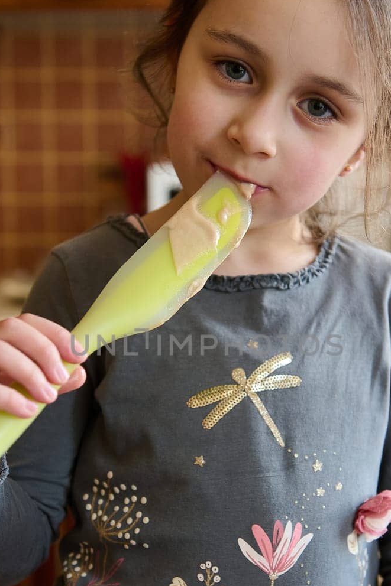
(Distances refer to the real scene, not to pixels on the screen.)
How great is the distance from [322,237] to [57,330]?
405 millimetres

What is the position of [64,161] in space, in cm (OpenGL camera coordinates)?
(-34, 35, -233)

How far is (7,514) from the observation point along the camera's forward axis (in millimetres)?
700

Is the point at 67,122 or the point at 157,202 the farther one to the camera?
the point at 67,122

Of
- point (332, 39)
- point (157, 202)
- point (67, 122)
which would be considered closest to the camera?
point (332, 39)

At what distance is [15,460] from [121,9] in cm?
153

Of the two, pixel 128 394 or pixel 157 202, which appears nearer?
pixel 128 394

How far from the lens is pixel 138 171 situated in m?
2.22

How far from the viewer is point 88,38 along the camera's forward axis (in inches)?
90.4

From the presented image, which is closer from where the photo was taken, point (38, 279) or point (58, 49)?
point (38, 279)

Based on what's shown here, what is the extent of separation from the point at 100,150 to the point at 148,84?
1.40 metres

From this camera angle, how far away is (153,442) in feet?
2.38

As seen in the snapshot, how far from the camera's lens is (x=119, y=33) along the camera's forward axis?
230 centimetres

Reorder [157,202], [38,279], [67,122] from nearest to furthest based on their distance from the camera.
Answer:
[38,279] < [157,202] < [67,122]

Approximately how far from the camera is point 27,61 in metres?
2.30

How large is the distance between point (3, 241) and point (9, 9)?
59 cm

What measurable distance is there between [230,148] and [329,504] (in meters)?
0.31

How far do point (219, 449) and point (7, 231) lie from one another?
1.72 metres

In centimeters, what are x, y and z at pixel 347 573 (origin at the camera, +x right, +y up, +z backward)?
(13, -24, -74)

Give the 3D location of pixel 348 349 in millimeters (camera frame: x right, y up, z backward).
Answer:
(137, -51, -781)

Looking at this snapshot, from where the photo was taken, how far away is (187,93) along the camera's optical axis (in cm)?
68

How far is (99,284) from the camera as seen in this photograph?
0.77m

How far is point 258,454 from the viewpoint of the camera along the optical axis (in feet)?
2.38
